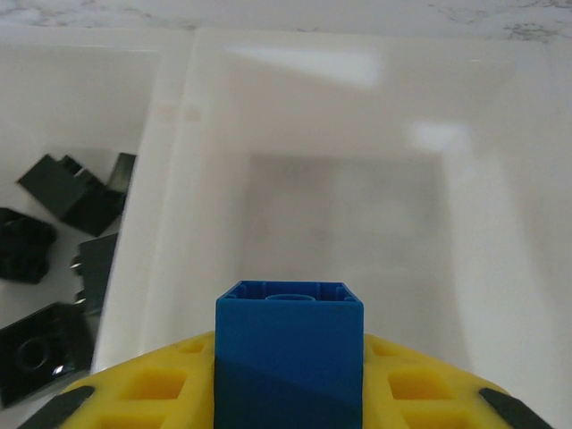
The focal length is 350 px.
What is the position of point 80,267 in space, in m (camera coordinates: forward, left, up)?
(0.148, 0.087, -0.021)

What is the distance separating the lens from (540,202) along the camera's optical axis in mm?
105

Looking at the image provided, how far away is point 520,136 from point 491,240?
0.04 m

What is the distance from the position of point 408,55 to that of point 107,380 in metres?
0.13

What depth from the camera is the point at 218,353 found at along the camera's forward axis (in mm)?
75

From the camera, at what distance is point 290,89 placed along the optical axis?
5.29 inches

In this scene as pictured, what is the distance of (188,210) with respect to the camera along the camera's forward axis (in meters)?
0.10

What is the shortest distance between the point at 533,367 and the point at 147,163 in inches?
5.08

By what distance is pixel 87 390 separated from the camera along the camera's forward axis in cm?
6.2

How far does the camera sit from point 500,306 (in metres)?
0.12

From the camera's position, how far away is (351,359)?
0.07 metres

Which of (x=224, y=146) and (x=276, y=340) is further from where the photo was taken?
(x=224, y=146)

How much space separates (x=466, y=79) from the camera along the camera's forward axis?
12.6 centimetres

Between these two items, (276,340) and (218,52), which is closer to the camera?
(276,340)

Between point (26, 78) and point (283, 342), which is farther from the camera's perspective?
point (26, 78)

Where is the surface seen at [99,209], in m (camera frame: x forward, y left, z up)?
(0.170, 0.090, 0.004)

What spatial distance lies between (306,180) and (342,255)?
0.142 ft

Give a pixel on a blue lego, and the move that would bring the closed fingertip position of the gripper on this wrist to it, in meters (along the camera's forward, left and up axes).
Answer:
(288, 343), offset (-0.018, 0.000, 0.009)
